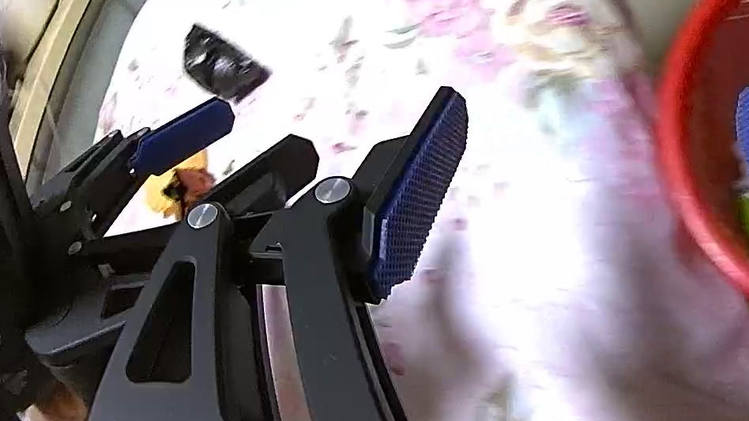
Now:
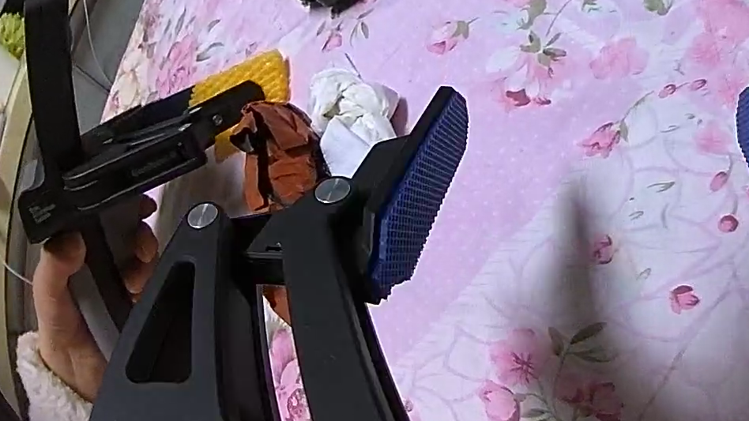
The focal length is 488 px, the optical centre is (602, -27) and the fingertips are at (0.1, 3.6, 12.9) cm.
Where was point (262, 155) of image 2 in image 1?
[182, 201]
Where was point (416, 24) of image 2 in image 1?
[284, 104]
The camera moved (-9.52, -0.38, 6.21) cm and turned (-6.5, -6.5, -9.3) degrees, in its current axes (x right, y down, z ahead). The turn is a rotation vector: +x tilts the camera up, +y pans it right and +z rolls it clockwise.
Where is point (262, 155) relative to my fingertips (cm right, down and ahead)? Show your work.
Same point in image 1: (182, 201)
Lens distortion: too large to triangulate
Estimated depth ~ 14.7 cm
Right of the camera ~ -13.3 cm
Down from the camera ~ 7.1 cm
From the fingertips = (right, down, depth) - fingertips = (-13.3, 7.1, 14.7) - (0.1, 3.6, 12.9) = (-13.4, 3.5, 1.8) cm
Between the fingers? no
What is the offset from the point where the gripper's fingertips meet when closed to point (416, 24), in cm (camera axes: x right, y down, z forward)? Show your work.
Same point in image 1: (284, 104)
Lens distortion: too large to triangulate
Estimated depth ~ 23.5 cm
Right of the camera ~ -9.4 cm
Down from the camera ~ 2.6 cm
From the fingertips = (right, down, depth) - fingertips = (-9.4, 2.6, 23.5) - (0.1, 3.6, 12.9) = (-9.5, -1.0, 10.6) cm
Between the fingers? no
